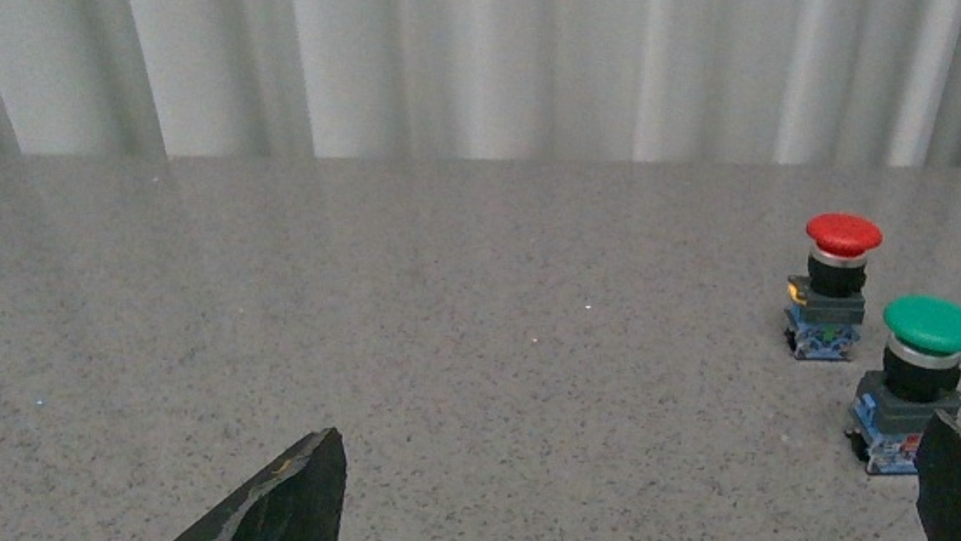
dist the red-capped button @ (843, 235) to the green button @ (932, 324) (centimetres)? 8.5
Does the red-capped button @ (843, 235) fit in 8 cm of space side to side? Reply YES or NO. YES
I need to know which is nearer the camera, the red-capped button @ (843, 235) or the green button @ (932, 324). green button
